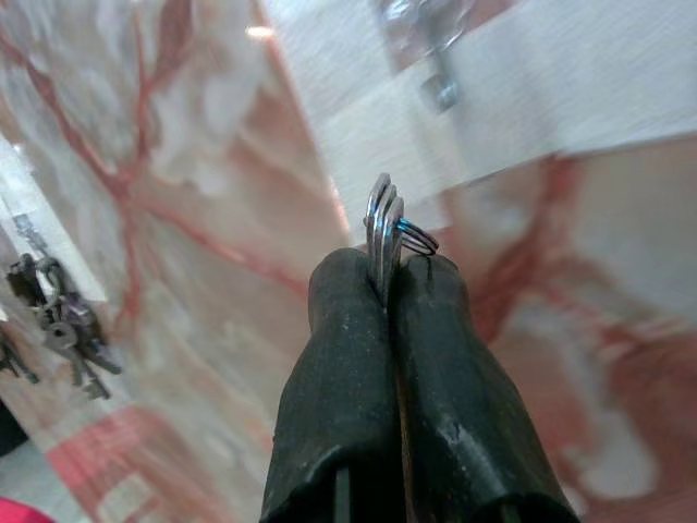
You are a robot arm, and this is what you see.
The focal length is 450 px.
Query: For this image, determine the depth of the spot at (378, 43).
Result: 116 millimeters
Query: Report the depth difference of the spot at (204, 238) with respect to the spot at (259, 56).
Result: 56 millimeters
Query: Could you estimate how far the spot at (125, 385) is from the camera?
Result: 319 millimeters
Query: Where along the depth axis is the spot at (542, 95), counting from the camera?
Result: 102 millimeters
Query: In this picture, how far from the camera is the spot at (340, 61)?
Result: 124 millimeters
